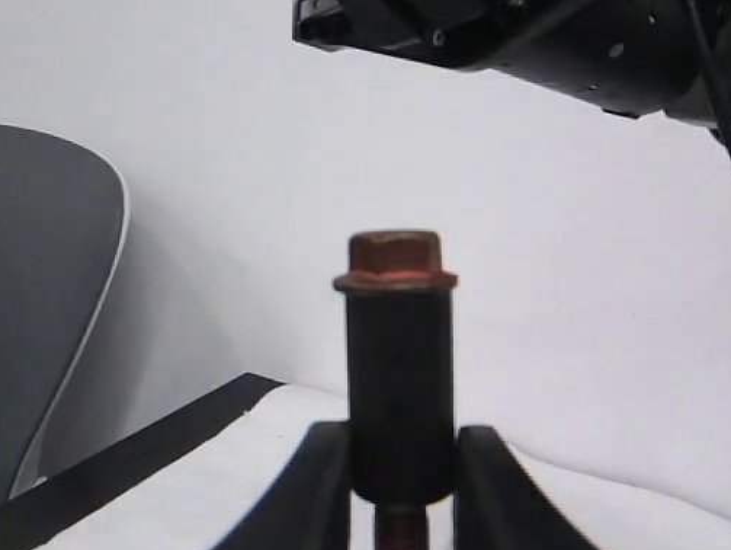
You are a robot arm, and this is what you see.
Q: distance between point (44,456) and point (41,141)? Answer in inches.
I'd say 16.8 inches.

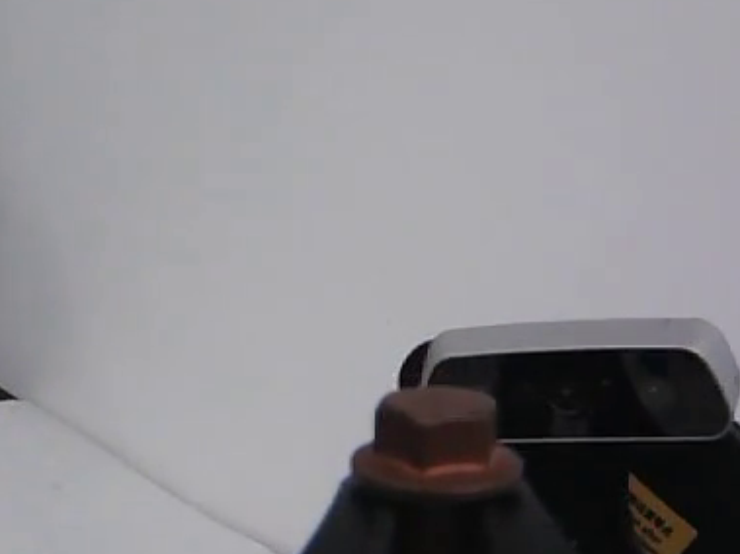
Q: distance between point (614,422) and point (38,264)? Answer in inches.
I'd say 26.4 inches.

